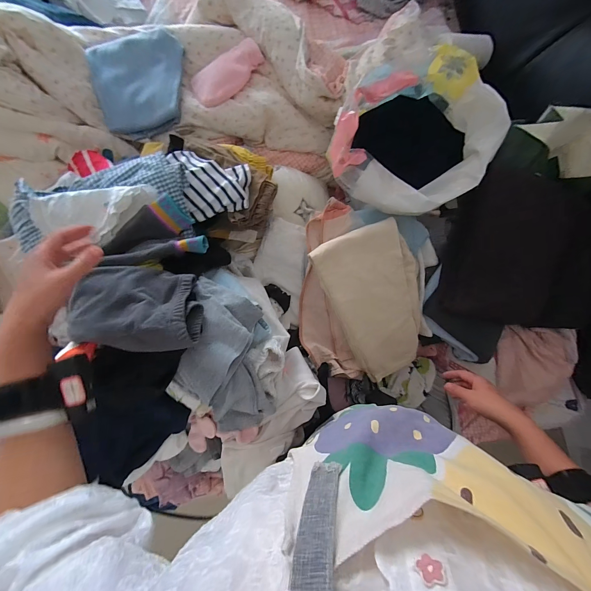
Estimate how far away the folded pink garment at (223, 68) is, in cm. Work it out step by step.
Opposite edges: (196, 99), (260, 50)
Real span ≈ 19.2 cm
Span in pixels = √((260 - 196)² + (99 - 50)²) = 81 px
Focal length ≈ 280 px
Depth = focal length · real span / span in pixels = 280 · 19.2 / 81 = 66.4 cm
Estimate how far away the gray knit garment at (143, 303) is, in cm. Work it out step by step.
Opposite edges: (66, 309), (203, 309)
Real span ≈ 22.2 cm
Span in pixels = 203 - 66 = 137 px
Depth = focal length · real span / span in pixels = 280 · 22.2 / 137 = 45.4 cm
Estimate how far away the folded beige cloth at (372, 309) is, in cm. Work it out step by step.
Opposite edges: (349, 232), (410, 364)
Real span ≈ 32.6 cm
Span in pixels = √((410 - 349)² + (364 - 232)²) = 145 px
Depth = focal length · real span / span in pixels = 280 · 32.6 / 145 = 63.0 cm
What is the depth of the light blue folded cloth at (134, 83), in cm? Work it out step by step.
Opposite edges: (139, 31), (139, 139)
Real span ≈ 26.0 cm
Span in pixels = 139 - 31 = 108 px
Depth = focal length · real span / span in pixels = 280 · 26.0 / 108 = 67.4 cm
